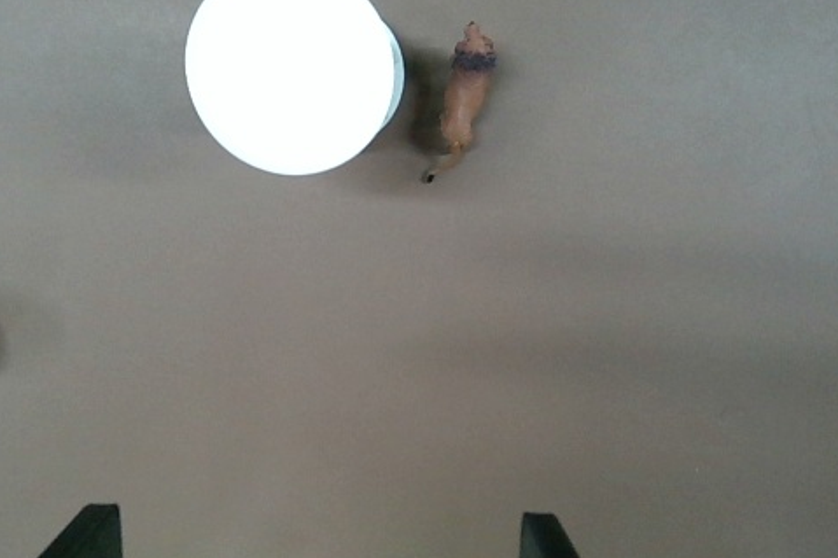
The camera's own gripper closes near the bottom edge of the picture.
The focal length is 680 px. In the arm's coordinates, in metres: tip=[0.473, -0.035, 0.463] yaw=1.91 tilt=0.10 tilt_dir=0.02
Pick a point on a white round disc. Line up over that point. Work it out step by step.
White round disc: at (289, 63)
Spot straight below the gripper: (369, 268)
Offset right in the image ≈ -0.036 m
Offset up in the image ≈ 0.147 m
Image right, in the arm's axes = (cos(yaw), sin(yaw)) = (cos(1.91), sin(1.91)) = (-0.333, 0.943)
Image up, in the arm's axes = (-sin(yaw), cos(yaw)) = (-0.943, -0.333)
Move = offset right × image right + offset up × image up = -0.036 × (-0.333, 0.943) + 0.147 × (-0.943, -0.333) = (-0.127, -0.083) m
Target = tip + move = (0.473, -0.035) + (-0.127, -0.083) = (0.346, -0.118) m
Distance to move = √((-0.127)² + (-0.083)²) = 0.152 m
Lined up to begin with (within 0.02 m)? 0.152 ≥ 0.02, so no
